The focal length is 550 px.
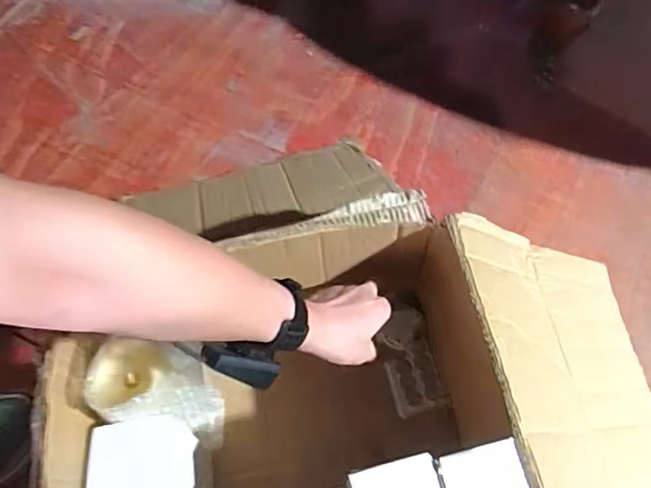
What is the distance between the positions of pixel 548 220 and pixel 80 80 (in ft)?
2.720

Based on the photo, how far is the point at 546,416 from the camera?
0.517 meters

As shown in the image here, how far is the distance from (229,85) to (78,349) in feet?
1.797

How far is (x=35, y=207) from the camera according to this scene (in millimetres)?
295

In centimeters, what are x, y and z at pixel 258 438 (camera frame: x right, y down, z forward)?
(-8.4, 24.7, 70.5)

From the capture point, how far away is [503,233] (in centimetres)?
63.7

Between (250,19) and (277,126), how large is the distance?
0.865 ft

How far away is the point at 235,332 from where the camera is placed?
1.436ft

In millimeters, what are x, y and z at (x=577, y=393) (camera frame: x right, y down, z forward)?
(282, 168, 596)

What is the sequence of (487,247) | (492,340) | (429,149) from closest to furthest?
(492,340) < (487,247) < (429,149)

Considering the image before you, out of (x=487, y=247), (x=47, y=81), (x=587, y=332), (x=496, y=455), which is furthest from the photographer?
(x=47, y=81)

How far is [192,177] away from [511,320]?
55.4cm

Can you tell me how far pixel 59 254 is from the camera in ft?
0.994

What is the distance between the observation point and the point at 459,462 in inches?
18.30

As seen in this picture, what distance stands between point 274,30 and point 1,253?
842 mm

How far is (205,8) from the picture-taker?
106.4 centimetres

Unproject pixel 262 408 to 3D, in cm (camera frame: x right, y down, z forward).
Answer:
(-8.0, 21.3, 71.6)

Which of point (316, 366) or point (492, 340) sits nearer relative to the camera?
point (492, 340)

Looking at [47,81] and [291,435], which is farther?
[47,81]

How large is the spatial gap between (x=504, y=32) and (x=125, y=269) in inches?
34.99

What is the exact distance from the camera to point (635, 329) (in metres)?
0.727

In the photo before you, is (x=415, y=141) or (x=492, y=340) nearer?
(x=492, y=340)

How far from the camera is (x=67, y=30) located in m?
1.035
